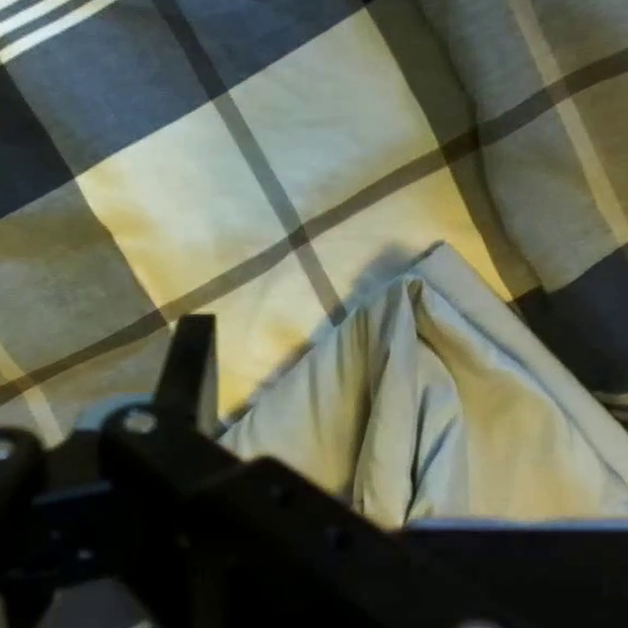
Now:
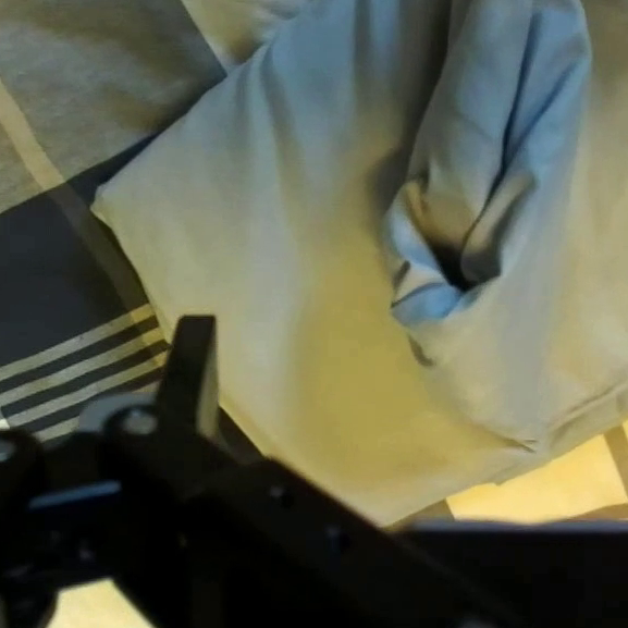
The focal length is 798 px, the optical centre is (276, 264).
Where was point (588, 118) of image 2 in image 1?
[475, 448]
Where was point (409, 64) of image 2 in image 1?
[349, 419]
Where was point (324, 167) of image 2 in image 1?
hidden
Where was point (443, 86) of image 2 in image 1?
[368, 438]
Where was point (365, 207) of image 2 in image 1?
hidden
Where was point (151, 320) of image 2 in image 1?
hidden
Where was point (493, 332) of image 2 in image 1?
hidden
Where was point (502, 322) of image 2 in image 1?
hidden
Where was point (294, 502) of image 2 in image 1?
on the gripper
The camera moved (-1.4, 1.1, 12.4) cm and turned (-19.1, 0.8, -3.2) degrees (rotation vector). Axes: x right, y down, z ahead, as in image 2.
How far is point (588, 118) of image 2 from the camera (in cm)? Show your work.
Match in image 1: (475, 448)
Lens distortion: small
Without the rotation = (475, 448) rotated by (19.1, -0.8, 3.2) degrees = (456, 189)
Disparity in x = 456 - 588 = -132 px
Pixels from centre = 456 - 276 = 180 px
Depth = (focal length × move right - pixels from centre × move ahead) / disparity = (798 × (-1.4) - 180 × 12.4) / (-132) = (-1117.2 - 2232) / (-132) = -3349.2 / (-132) = 25.4 cm
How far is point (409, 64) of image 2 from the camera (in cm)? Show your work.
Match in image 1: (349, 419)
Lens distortion: small
Without the rotation = (349, 419) rotated by (19.1, -0.8, 3.2) degrees = (336, 154)
Disparity in y = 154 - 64 = 90 px
Pixels from centre = 154 - 264 = -110 px
Depth = (focal length × move down - pixels from centre × move ahead) / disparity = (798 × 1.1 - (-110) × 12.4) / 90 = (877.8 - (-1364)) / 90 = 2241.8 / 90 = 24.9 cm
